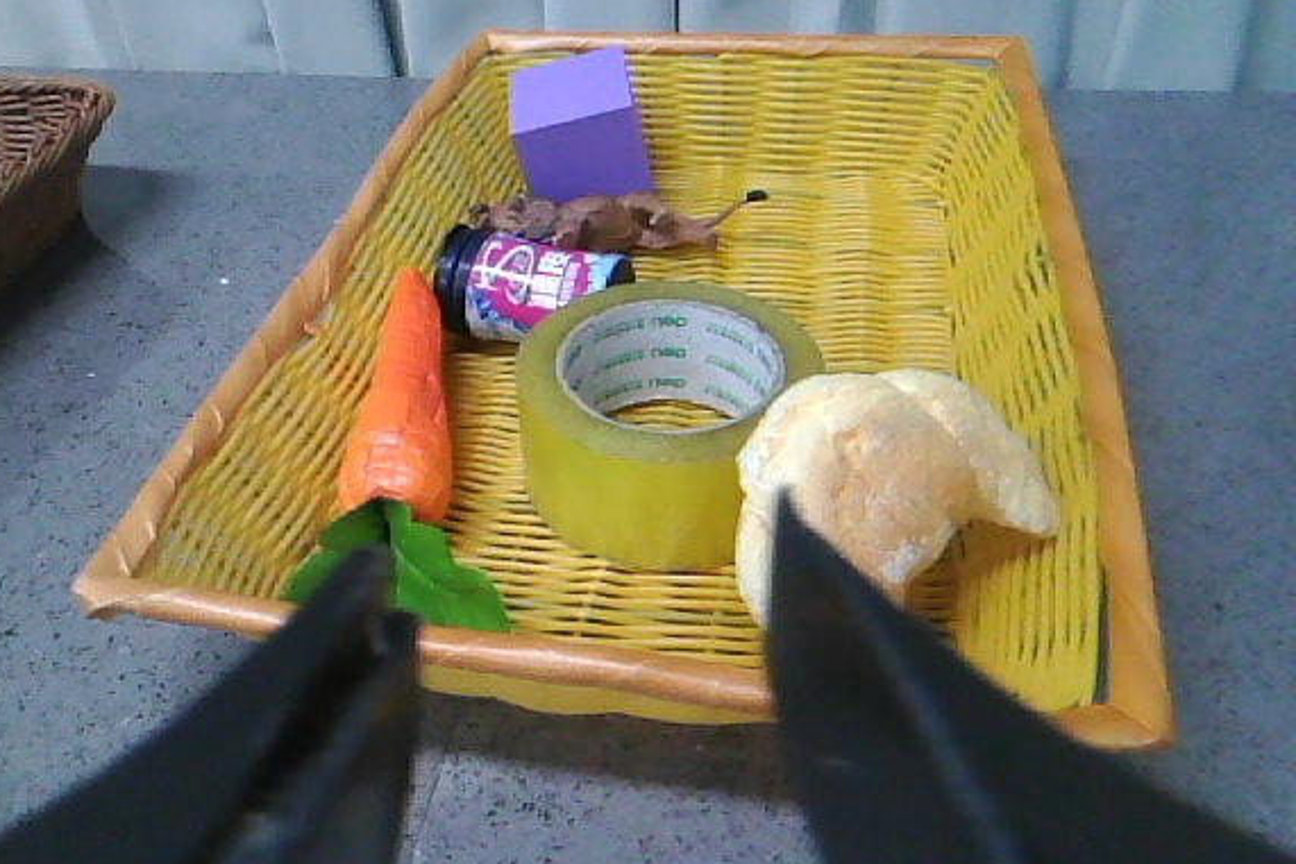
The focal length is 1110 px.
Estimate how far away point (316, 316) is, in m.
0.447
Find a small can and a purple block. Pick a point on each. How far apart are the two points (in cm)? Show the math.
Small can: pixel (502, 282), depth ≈ 47.4 cm
Purple block: pixel (577, 130), depth ≈ 52.7 cm
Gap across the image ≈ 8.0 cm
Depth gap = 52.7 − 47.4 = 5.3 cm
Distance = √(gap across the image² + depth gap²) = √(8.0² + 5.3²) = 9.6 cm
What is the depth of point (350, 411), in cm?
43.4
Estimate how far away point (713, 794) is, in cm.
32.6
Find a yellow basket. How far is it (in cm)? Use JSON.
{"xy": [915, 236], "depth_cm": 54.2}
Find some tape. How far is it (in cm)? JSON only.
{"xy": [643, 497], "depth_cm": 36.5}
